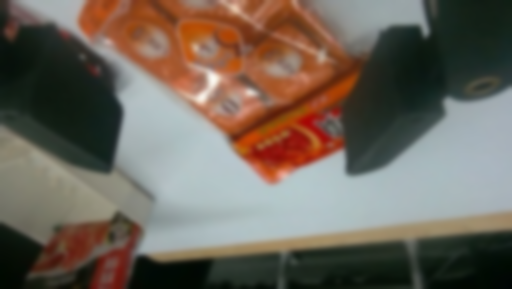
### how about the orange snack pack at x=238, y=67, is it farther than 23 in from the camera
no

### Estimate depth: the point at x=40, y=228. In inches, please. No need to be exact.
17 in

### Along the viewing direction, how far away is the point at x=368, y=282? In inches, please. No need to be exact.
78 in

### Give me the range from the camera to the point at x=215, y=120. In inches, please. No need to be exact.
11 in

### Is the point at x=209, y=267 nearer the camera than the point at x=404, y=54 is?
no

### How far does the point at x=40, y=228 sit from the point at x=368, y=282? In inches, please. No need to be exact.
81 in

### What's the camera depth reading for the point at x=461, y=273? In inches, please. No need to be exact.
67 in

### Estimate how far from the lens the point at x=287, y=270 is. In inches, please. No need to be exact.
73 in

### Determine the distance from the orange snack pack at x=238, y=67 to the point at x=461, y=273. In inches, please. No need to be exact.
81 in

